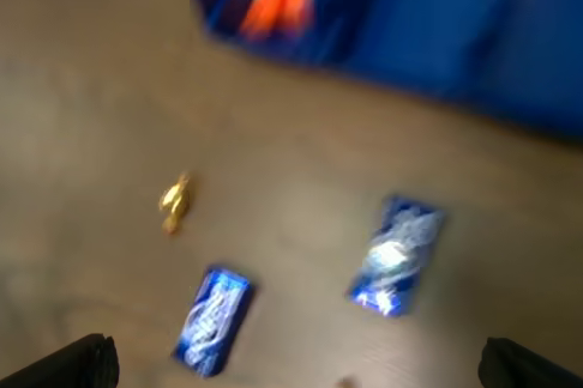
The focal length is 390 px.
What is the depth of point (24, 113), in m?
0.43
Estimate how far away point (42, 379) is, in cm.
7.3
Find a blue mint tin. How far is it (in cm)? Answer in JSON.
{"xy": [413, 219], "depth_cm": 26.1}
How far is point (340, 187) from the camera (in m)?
0.31
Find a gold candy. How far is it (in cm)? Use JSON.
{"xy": [175, 200], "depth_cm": 33.6}
